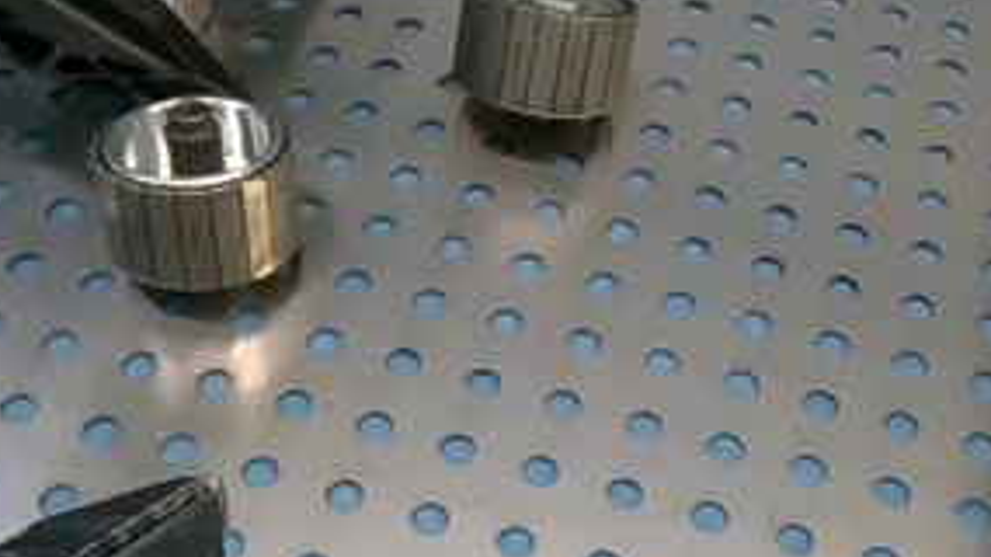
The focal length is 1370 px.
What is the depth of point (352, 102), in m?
0.280
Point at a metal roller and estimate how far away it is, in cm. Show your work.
Pixel: (544, 36)
Edge pixels: (459, 29), (630, 57)
Span in pixels = sqrt((630 - 459)^2 + (57 - 29)^2) = 173 px
Real span: about 3.3 cm
Distance = focal length * real span / span in pixels = 1370 * 3.3 / 173 = 26.1 cm
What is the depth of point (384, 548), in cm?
21.6
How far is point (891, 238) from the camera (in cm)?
26.5
